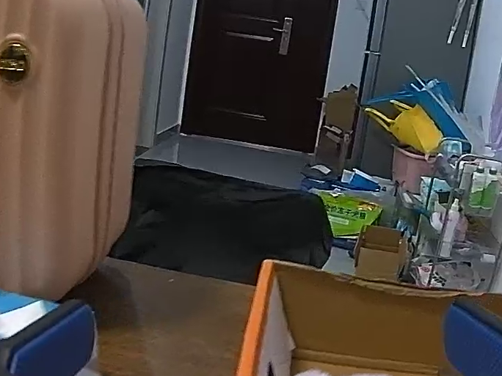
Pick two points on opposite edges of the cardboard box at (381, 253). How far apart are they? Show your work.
True size ≈ 20.0 cm
Endpoints: (355, 250), (407, 256)
Size in pixels = √((407 − 355)² + (256 − 250)²) = 52 px
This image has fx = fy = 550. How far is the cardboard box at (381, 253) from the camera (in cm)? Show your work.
Distance = focal length × true size ÷ size in pixels = 550 × 20.0 ÷ 52 = 211.5 cm
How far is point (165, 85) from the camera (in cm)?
433.1
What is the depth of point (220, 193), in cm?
120.2
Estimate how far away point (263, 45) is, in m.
4.65
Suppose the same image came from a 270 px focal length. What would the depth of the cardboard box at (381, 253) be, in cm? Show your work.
Distance = focal length × true size ÷ size in pixels = 270 × 20.0 ÷ 52 = 103.8 cm
